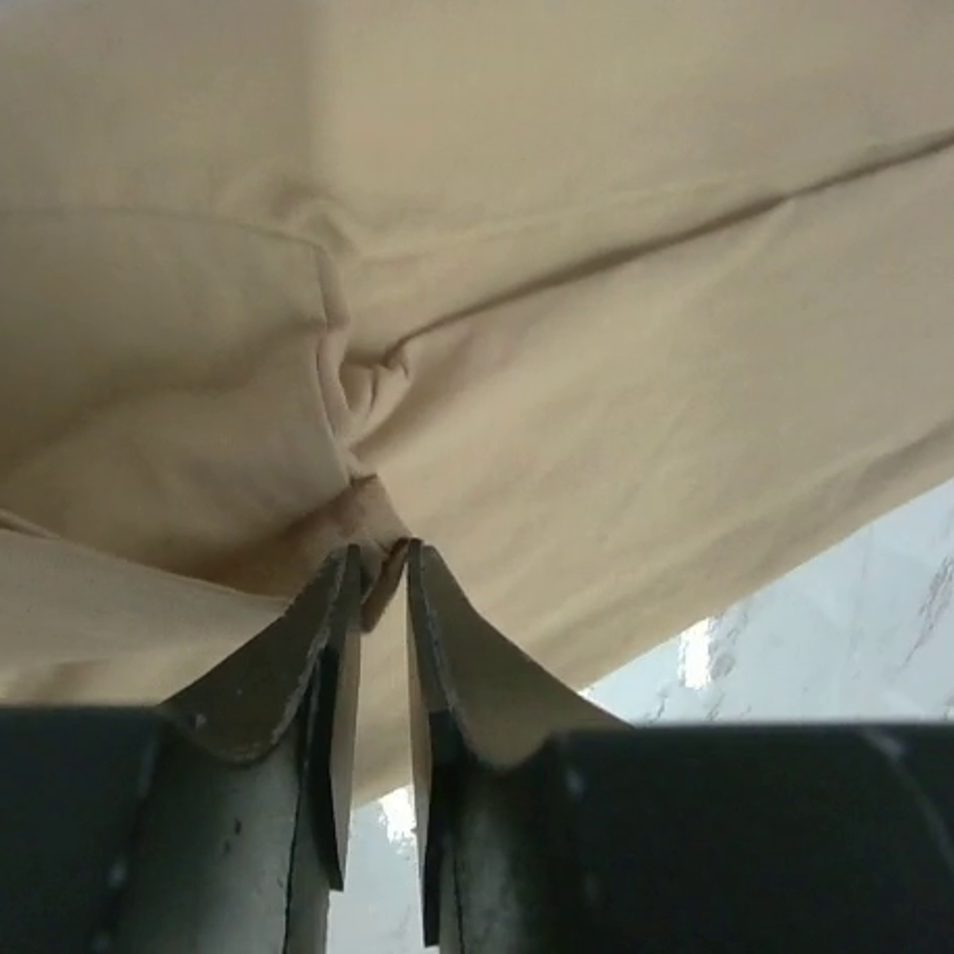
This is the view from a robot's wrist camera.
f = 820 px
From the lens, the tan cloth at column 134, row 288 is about 0.164 m away.
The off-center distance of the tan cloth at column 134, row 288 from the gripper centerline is 0.049 m left.
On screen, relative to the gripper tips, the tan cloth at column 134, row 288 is higher.
